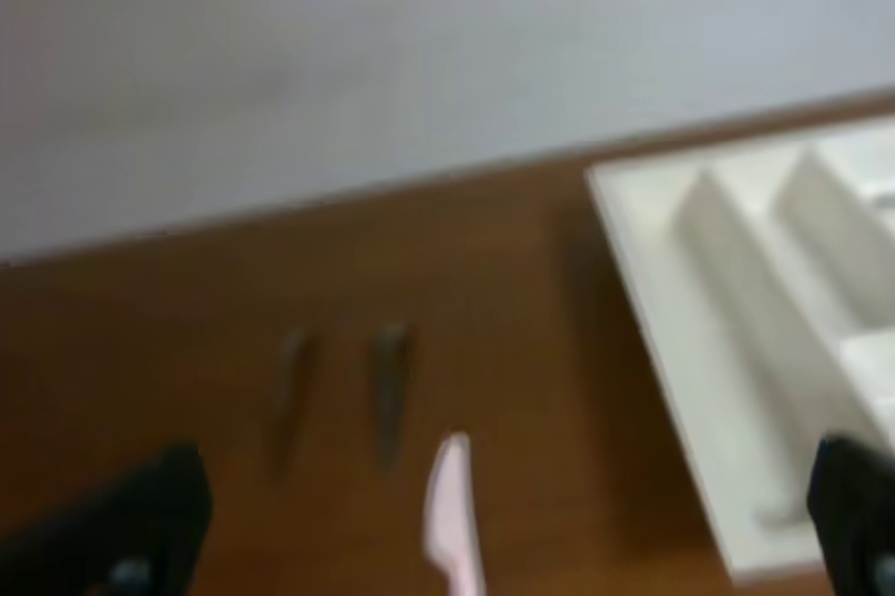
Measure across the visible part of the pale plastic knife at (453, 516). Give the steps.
Real span ≈ 2.7 cm
Edge pixels: (424, 519), (473, 514)
Apparent span = √((473 − 424)² + (519 − 514)²) = 49 px
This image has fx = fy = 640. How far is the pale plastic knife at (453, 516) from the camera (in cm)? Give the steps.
Depth = focal length × real span ÷ apparent span = 640 × 2.7 ÷ 49 = 35.3 cm
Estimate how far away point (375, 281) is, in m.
0.53
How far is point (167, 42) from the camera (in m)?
0.54
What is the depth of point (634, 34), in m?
0.59
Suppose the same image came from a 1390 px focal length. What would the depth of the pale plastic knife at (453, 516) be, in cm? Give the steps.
Depth = focal length × real span ÷ apparent span = 1390 × 2.7 ÷ 49 = 76.6 cm
